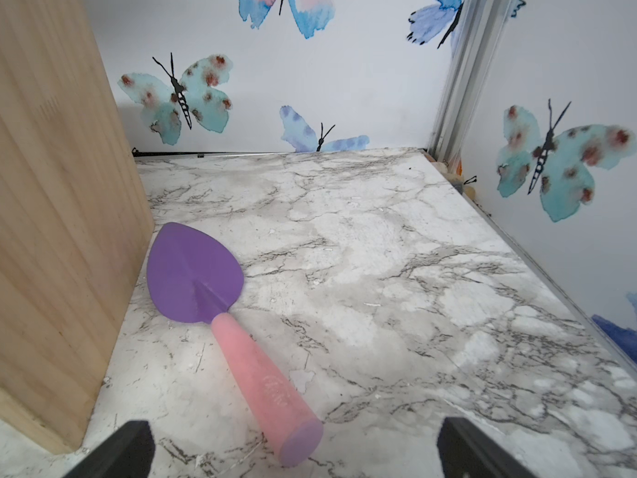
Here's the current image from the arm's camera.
am I lined up on the pink handle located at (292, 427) to within 2.7 centimeters
(Y/N) N.
How far in front of the tool tip does the pink handle sit along the gripper's pointing direction, ignoring sideways offset? Give it in centimetres. Number only. 3.3
